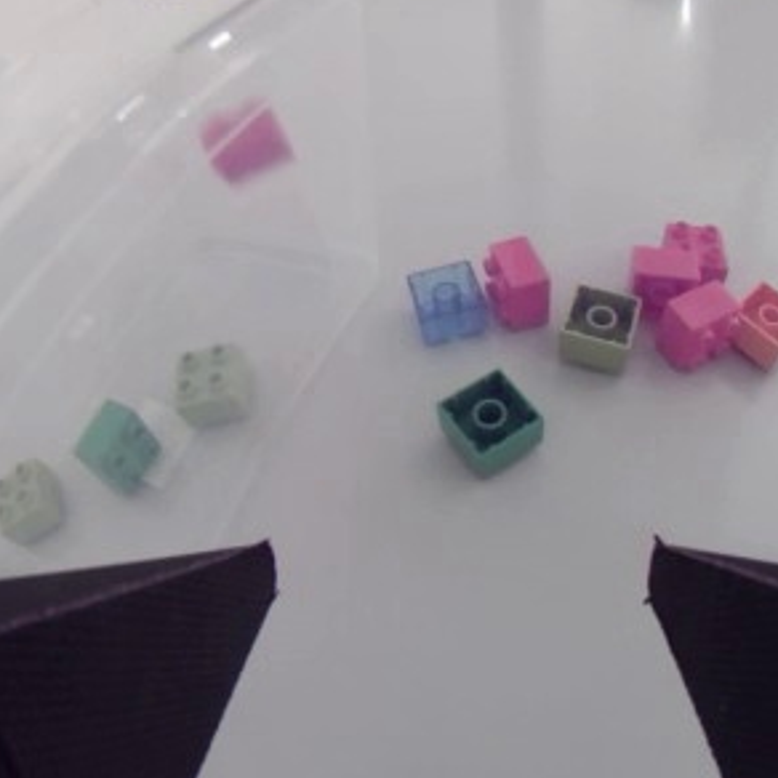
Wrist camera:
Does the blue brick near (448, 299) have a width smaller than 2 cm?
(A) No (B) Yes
(A) No

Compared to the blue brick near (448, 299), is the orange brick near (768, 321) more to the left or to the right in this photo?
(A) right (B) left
(A) right

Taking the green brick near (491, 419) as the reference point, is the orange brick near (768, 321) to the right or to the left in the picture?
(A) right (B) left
(A) right

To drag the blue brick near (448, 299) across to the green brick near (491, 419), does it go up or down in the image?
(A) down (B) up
(A) down

